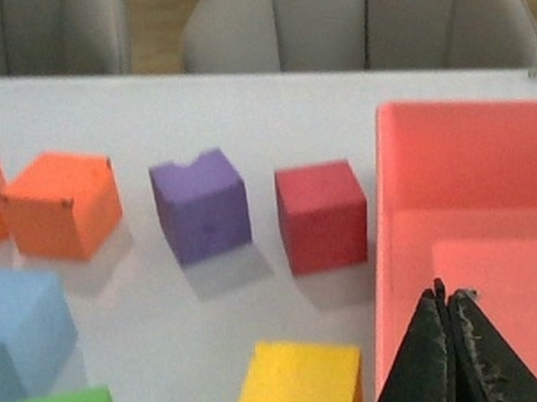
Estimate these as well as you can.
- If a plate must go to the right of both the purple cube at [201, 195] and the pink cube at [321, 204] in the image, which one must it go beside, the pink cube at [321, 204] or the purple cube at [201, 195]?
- the pink cube
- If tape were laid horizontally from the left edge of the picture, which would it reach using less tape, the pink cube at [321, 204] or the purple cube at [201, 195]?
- the purple cube
